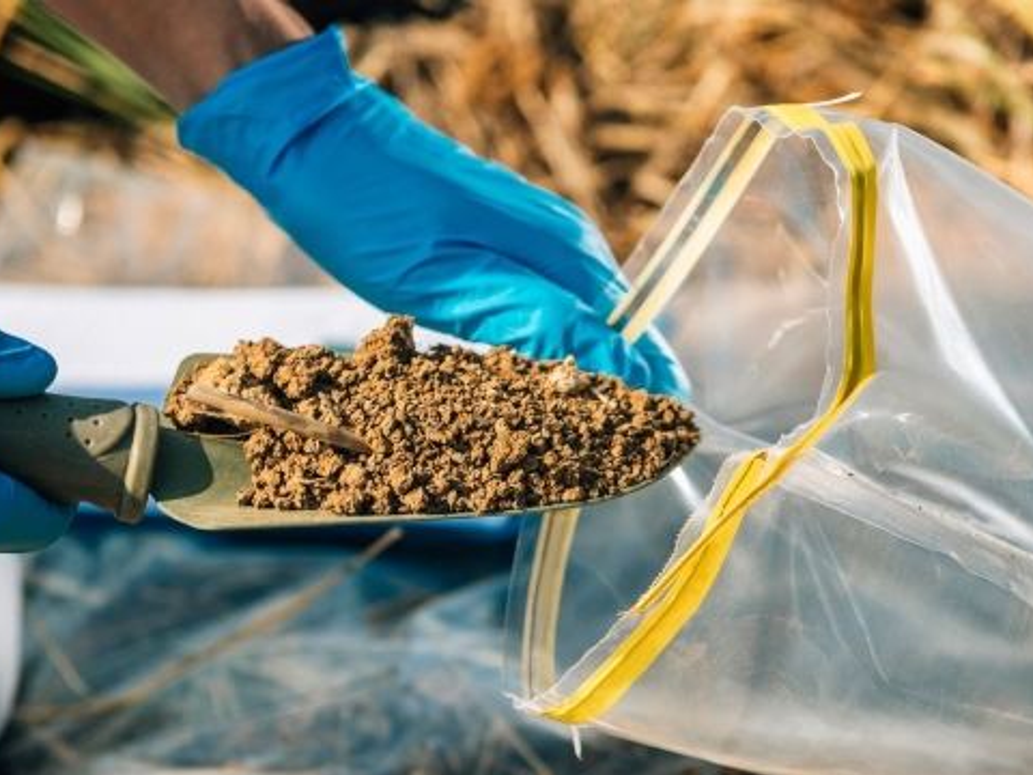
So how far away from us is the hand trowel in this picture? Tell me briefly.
Estimated at 874 millimeters.
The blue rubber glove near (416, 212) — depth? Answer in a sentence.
It's roughly 1010 millimeters from the lens.
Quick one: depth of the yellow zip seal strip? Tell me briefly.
876 millimeters from the camera.
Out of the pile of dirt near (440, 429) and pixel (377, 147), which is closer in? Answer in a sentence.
Pretty sure it's the pile of dirt near (440, 429).
